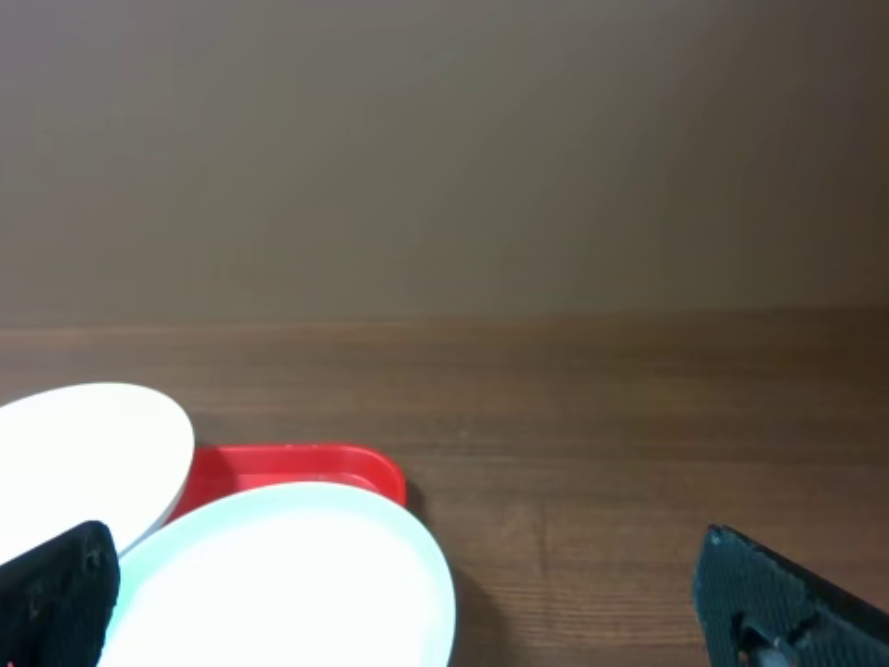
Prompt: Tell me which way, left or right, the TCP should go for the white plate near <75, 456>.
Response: Relative to the gripper, the white plate near <75, 456> is on the left.

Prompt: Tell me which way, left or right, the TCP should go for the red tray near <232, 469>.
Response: Relative to the gripper, the red tray near <232, 469> is on the left.

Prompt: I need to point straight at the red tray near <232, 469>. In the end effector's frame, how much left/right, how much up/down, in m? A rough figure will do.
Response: To line the gripper up with the red tray near <232, 469> in its own frame, it should move 0.12 m left and 0.18 m down.

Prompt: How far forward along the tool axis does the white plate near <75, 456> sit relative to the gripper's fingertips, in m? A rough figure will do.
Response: The forward distance from the fingertips along the tool axis to the white plate near <75, 456> is 0.26 m.

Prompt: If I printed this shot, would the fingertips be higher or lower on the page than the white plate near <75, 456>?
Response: In the shot, the fingertips appear lower than the white plate near <75, 456>.

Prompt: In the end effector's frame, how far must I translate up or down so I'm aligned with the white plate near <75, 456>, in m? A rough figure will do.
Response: The up/down move of the end effector in its own frame that lines it up with the white plate near <75, 456> is 0.18 m down.

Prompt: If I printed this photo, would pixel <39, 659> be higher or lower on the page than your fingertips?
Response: Pixel <39, 659> is lower in the photo.

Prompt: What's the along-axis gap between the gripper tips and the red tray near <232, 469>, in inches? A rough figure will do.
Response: Along the tool axis, the red tray near <232, 469> sits beyond the tool tip by 10 in.

